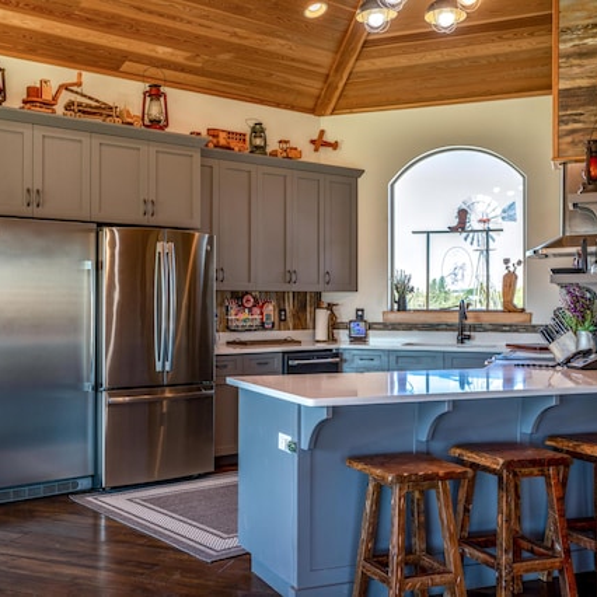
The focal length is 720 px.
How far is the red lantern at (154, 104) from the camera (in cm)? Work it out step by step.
Edge pixels: (154, 83), (154, 129)
Real size ~ 34.9 cm
Apparent size = 129 - 83 = 46 px
Distance = focal length * real size / apparent size = 720 * 34.9 / 46 = 546.3 cm
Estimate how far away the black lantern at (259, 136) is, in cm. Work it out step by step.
Edge pixels: (258, 121), (257, 154)
Real size ~ 28.3 cm
Apparent size = sqrt((258 - 257)**2 + (154 - 121)**2) = 33 px
Distance = focal length * real size / apparent size = 720 * 28.3 / 33 = 617.5 cm
